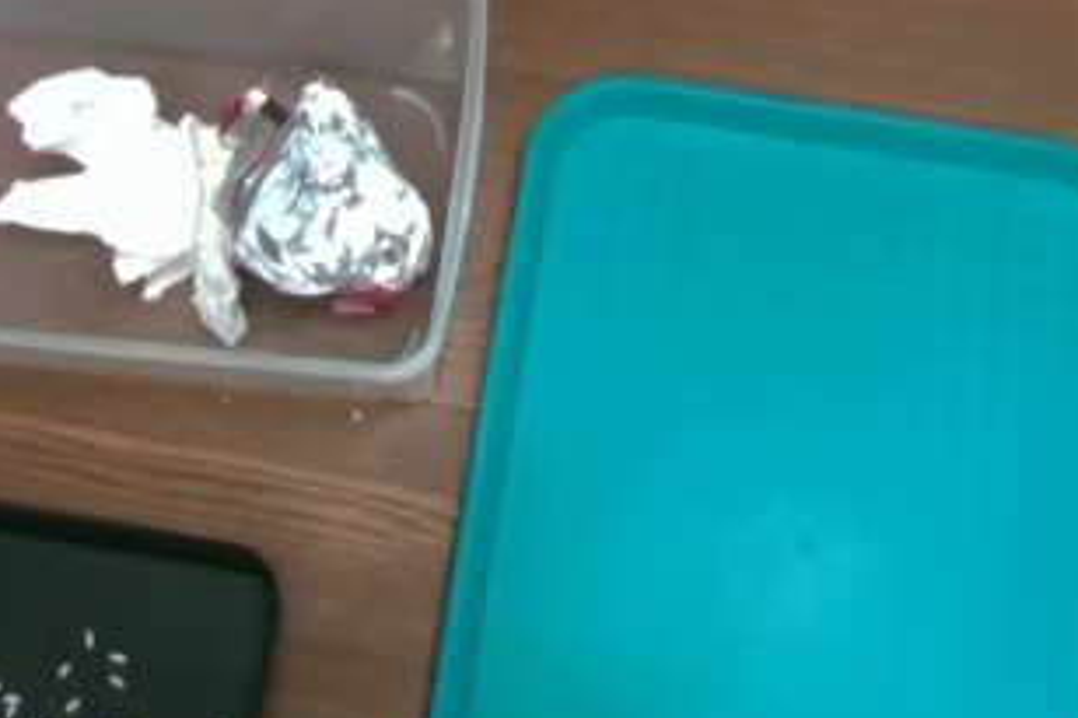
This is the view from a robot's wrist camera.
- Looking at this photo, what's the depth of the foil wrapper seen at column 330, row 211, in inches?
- ~19.2 in
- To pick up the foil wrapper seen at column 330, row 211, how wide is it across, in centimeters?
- ~7.7 cm
